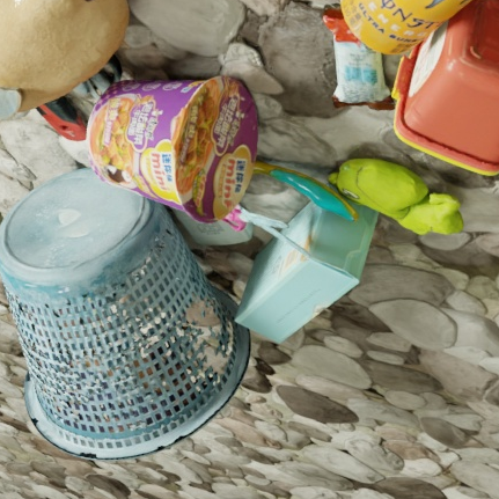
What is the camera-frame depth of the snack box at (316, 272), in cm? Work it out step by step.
Edges: (244, 327), (371, 209)
Physical span parallel to the image plane ≈ 14.9 cm
Span in the image = √((371 - 244)² + (327 - 209)²) = 173 px
Focal length ≈ 1060 px
Depth = focal length · physical span / span in the image = 1060 · 14.9 / 173 = 91.3 cm
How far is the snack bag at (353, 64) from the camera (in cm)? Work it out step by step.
Edges: (337, 6), (349, 106)
Physical span parallel to the image plane ≈ 6.7 cm
Span in the image = √((349 - 337)² + (106 - 6)²) = 101 px
Depth = focal length · physical span / span in the image = 1060 · 6.7 / 101 = 70.3 cm
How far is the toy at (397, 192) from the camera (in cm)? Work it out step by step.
Edges: (340, 165), (463, 229)
Physical span parallel to the image plane ≈ 10.7 cm
Span in the image = √((463 - 340)² + (229 - 165)²) = 139 px
Depth = focal length · physical span / span in the image = 1060 · 10.7 / 139 = 81.6 cm
